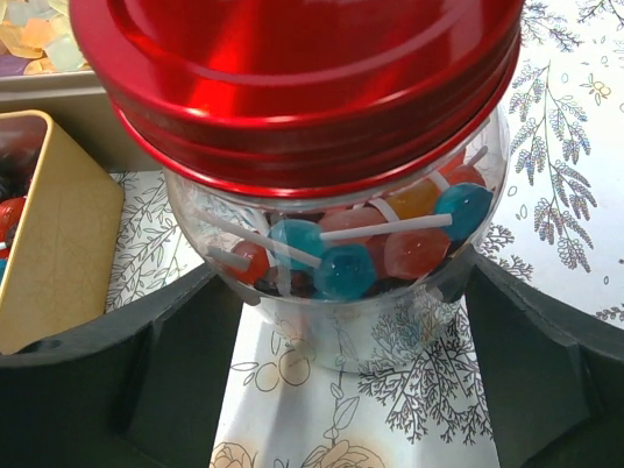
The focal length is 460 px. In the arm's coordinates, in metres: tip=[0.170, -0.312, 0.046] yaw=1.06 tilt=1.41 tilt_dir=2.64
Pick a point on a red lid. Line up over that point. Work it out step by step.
Red lid: pixel (281, 58)
Where the gripper would land: (354, 260)
Offset right in the image ≈ 0.000 m
Offset up in the image ≈ -0.019 m (measured parallel to the ground, though from here the point appears above the landing spot)
Image right, in the arm's axes = (cos(yaw), sin(yaw)) = (cos(1.06), sin(1.06)) = (0.489, 0.872)
Image up, in the arm's axes = (-sin(yaw), cos(yaw)) = (-0.872, 0.489)
Move = offset right × image right + offset up × image up = 0.000 × (0.489, 0.872) + (-0.019) × (-0.872, 0.489) = (0.017, -0.009) m
Target = tip + move = (0.170, -0.312) + (0.017, -0.009) = (0.187, -0.321) m
Length of the move = √(0.017² + (-0.009)²) = 0.019 m
Lined up already (within 0.02 m)? 0.019 < 0.02, so yes
